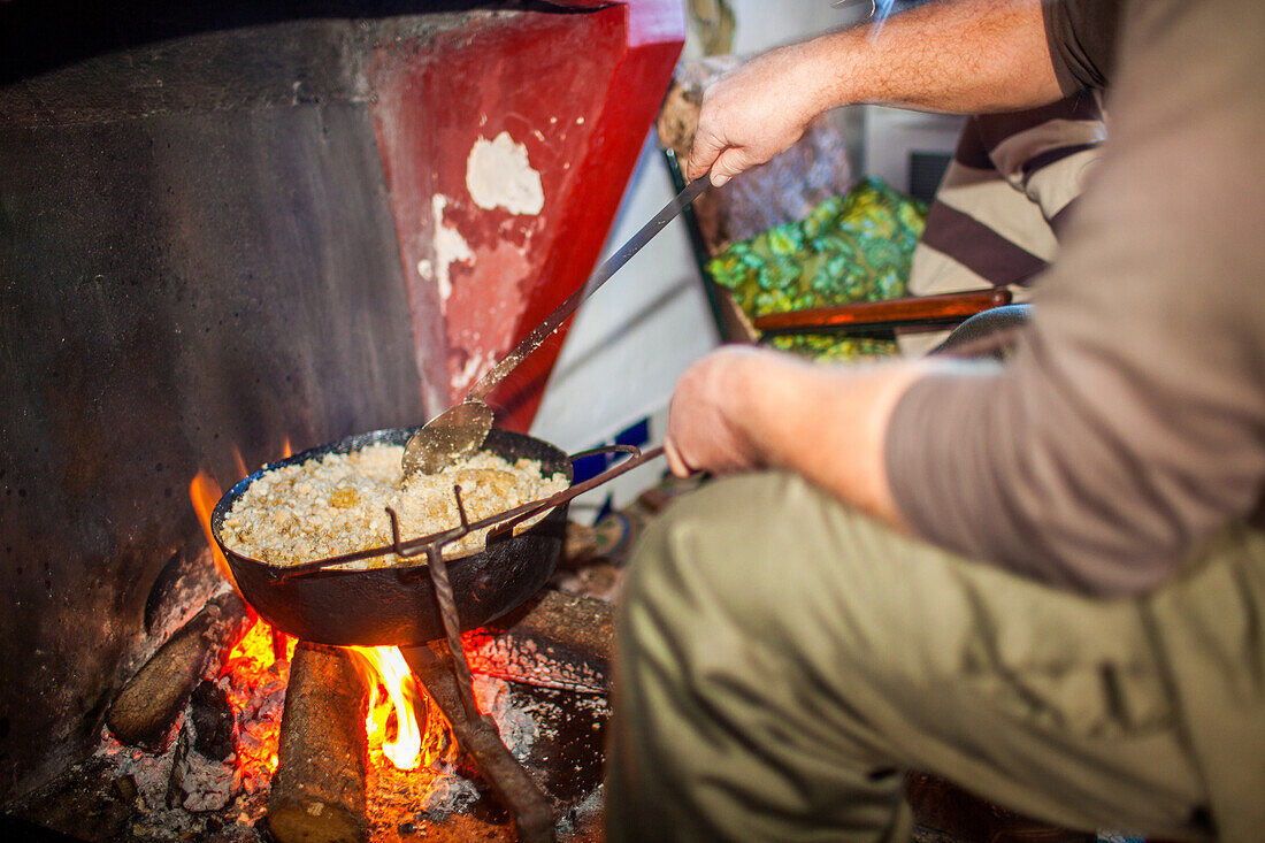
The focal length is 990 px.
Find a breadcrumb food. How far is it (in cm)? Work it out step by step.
Pixel: (365, 498)
Edges: (223, 523), (567, 482)
Apparent size = √((567 - 223)² + (523 - 482)²) = 346 px
Physical size ≈ 32.5 cm
Distance = focal length × physical size / apparent size = 990 × 32.5 / 346 = 93.0 cm
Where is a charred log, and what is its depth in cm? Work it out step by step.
Pixel: (176, 672)
Edges: (119, 740), (240, 598)
Apparent size = √((240 - 119)² + (740 - 598)²) = 187 px
Physical size ≈ 17.7 cm
Distance = focal length × physical size / apparent size = 990 × 17.7 / 187 = 93.7 cm
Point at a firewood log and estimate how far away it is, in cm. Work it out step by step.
Pixel: (321, 752)
Edges: (316, 841), (327, 649)
Apparent size = √((327 - 316)² + (841 - 649)²) = 192 px
Physical size ≈ 17.0 cm
Distance = focal length × physical size / apparent size = 990 × 17.0 / 192 = 87.7 cm
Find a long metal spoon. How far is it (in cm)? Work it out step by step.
Pixel: (475, 411)
Edges: (406, 479), (705, 177)
Apparent size = √((705 - 406)² + (479 - 177)²) = 425 px
Physical size ≈ 43.5 cm
Distance = focal length × physical size / apparent size = 990 × 43.5 / 425 = 101.3 cm
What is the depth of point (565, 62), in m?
1.111
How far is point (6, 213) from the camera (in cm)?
79.5
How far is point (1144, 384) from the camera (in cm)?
46.0
